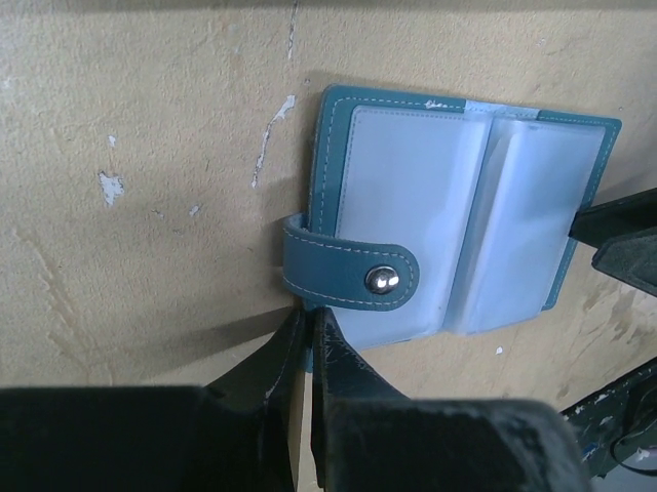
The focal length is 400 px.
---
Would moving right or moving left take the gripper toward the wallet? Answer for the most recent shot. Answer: Right
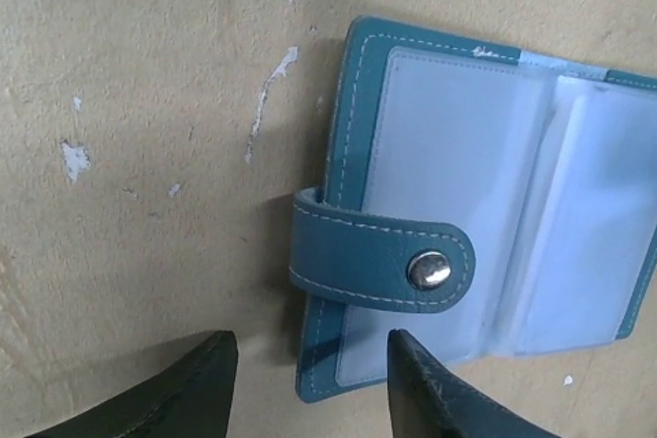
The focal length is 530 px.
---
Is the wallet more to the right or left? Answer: Right
